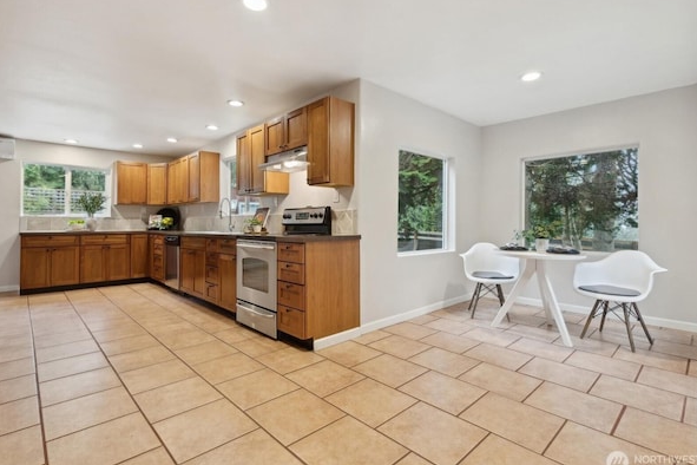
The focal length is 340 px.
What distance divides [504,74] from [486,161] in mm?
1800

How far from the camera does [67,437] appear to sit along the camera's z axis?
1.65 m

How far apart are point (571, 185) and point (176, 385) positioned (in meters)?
4.57

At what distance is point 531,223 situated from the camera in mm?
4575

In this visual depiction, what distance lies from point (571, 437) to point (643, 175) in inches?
125

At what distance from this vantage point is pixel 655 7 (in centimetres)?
221

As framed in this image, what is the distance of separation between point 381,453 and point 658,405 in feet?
5.67

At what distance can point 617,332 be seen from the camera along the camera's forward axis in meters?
3.46

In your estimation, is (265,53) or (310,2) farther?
(265,53)

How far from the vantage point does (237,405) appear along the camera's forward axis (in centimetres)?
198

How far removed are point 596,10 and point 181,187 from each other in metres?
5.66

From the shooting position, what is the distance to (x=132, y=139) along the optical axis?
5.36m

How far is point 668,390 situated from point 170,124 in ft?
18.4

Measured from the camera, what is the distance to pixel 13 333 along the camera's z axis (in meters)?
3.16

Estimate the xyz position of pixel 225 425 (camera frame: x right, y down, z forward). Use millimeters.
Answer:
(-639, 999, 1781)

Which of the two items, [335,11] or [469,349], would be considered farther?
[469,349]

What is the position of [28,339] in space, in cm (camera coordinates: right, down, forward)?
(-287, 96, 301)

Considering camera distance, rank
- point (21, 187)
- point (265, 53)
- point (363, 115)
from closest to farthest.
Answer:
point (265, 53) → point (363, 115) → point (21, 187)

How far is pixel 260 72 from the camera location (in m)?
3.06

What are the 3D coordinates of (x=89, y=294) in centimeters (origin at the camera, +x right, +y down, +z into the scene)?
(-379, 90, 491)

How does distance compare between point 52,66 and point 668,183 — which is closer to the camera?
point 52,66

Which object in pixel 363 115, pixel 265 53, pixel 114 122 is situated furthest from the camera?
pixel 114 122

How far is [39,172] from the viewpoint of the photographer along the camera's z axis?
5.43 meters
